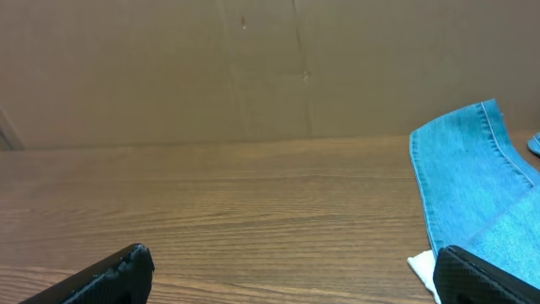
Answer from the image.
Along the camera's viewing axis, the denim seen at (503,211) is thirteen inches out.
The sideways correction needed to align the end effector with the denim seen at (503,211) is nine inches right.
